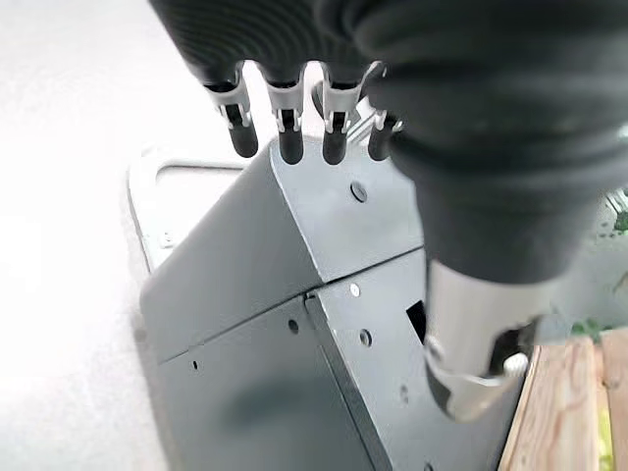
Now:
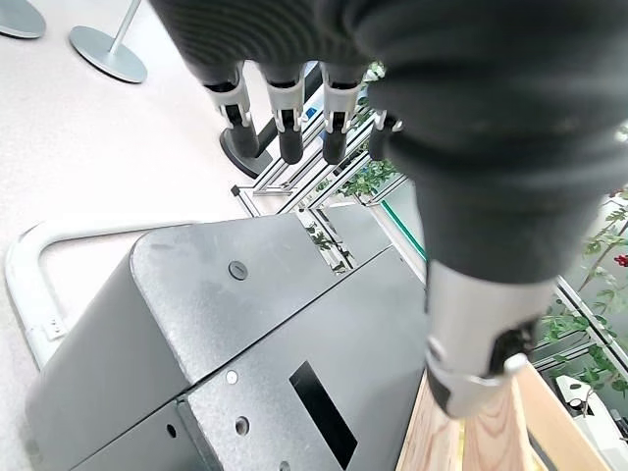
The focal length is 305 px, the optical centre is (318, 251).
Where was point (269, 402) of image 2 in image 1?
[388, 326]
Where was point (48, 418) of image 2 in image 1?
[161, 309]
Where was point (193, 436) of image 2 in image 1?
[320, 334]
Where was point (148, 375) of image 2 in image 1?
[274, 269]
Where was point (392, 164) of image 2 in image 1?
on the gripper
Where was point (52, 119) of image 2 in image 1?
[172, 53]
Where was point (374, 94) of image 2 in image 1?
on the gripper
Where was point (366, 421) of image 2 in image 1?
hidden
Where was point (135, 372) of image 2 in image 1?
[260, 266]
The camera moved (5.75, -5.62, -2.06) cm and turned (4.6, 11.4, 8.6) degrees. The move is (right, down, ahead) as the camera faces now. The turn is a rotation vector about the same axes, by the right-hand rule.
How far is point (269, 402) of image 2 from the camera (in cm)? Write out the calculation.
In image 1: (388, 326)
Lens distortion: small
With the camera's turn undone = (388, 326) rotated by (-4.6, -11.4, -8.6) degrees = (339, 343)
Shift in x = 339 - 269 = 70 px
Pixels from centre = 339 - 318 = 21 px
Depth = (focal length × move right - pixels from centre × move ahead) / shift = (305 × 5.75 - 21 × (-2.06)) / 70 = (1753.75 - (-43.26)) / 70 = 1797.01 / 70 = 25.7 cm
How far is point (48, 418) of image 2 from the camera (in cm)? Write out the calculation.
In image 1: (161, 309)
Lens distortion: small
With the camera's turn undone = (161, 309) rotated by (-4.6, -11.4, -8.6) degrees = (84, 376)
Shift in y = 376 - 418 = -42 px
Pixels from centre = 376 - 251 = 125 px
Depth = (focal length × move down - pixels from centre × move ahead) / shift = (305 × (-5.62) - 125 × (-2.06)) / (-42) = (-1714.1 - (-257.5)) / (-42) = -1456.6 / (-42) = 34.7 cm
